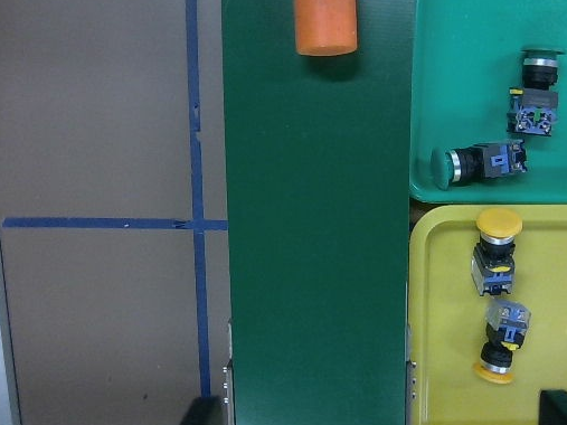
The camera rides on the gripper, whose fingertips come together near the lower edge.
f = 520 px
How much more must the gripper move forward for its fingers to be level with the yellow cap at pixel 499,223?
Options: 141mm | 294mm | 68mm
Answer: 294mm
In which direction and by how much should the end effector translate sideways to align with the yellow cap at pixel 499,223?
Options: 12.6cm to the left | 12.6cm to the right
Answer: 12.6cm to the right
